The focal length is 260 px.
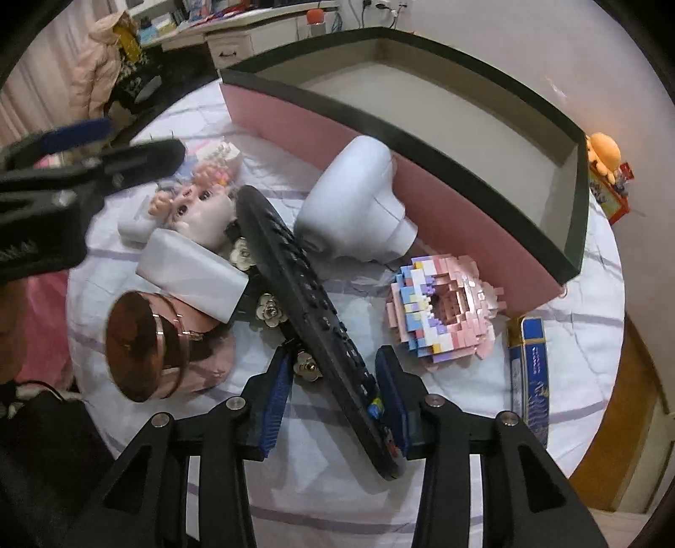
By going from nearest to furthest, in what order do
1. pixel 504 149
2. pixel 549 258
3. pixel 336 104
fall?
pixel 549 258 < pixel 336 104 < pixel 504 149

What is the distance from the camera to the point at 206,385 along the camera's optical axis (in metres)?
0.11

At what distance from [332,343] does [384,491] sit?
0.08m

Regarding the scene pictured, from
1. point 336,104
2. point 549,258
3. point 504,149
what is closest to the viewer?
point 549,258

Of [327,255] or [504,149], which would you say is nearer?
[327,255]

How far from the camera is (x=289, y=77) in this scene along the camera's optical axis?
0.19m

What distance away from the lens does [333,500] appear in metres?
0.09

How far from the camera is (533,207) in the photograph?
0.508 ft

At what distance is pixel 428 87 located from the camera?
0.22 m

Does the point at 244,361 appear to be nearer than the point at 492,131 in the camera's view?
Yes

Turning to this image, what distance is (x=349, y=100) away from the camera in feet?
0.65

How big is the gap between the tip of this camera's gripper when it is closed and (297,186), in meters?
0.11

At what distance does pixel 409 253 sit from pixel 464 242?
33 millimetres

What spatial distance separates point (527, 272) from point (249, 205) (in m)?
0.13

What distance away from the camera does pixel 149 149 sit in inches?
2.55

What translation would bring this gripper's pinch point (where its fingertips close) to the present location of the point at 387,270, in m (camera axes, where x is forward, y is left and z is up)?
(0.009, -0.029, 0.046)

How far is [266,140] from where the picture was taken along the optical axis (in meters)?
0.18

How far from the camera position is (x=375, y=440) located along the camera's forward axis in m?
0.08

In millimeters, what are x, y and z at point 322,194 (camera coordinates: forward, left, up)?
(101, 4, 38)

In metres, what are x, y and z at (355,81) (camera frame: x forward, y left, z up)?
(0.217, -0.025, 0.227)

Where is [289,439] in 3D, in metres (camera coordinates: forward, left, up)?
(0.107, 0.020, -0.071)

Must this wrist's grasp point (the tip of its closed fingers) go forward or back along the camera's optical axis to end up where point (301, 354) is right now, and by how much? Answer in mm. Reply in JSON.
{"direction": "back", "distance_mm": 21}

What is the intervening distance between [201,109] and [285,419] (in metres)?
0.30

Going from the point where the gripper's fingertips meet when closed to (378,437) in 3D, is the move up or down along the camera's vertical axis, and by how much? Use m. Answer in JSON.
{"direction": "down", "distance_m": 0.018}

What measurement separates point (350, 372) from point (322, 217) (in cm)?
6.0

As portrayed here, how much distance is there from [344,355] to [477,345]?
6.3 cm

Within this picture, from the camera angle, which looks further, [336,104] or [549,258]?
[336,104]
